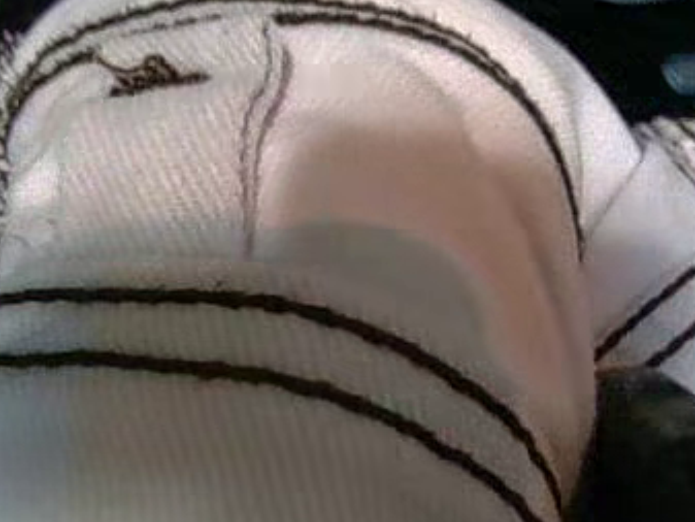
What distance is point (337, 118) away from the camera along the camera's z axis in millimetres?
72

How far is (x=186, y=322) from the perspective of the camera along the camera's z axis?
0.190 ft

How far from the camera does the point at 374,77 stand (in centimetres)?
7.7

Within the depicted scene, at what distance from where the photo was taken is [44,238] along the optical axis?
7.0cm

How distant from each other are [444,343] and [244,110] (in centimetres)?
2.6

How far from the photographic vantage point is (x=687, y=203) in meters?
0.104

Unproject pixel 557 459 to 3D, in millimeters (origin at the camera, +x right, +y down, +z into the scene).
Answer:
(17, 16, 67)

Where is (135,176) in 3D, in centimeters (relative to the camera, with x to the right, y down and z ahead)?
(-1.7, -0.7, 6.8)

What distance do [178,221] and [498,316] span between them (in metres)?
0.026

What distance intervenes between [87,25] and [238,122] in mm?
26

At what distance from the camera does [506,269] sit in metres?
0.071

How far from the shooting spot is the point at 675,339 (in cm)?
10.0

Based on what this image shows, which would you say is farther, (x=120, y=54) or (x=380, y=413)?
(x=120, y=54)

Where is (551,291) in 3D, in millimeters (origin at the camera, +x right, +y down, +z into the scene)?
(19, 3, 76)

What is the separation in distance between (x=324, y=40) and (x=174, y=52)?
0.014 meters

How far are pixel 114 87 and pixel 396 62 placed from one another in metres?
0.026

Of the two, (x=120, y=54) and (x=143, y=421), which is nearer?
(x=143, y=421)

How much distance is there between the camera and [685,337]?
10.0 cm

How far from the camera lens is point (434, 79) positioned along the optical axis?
81 mm

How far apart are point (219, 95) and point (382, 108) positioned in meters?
0.014
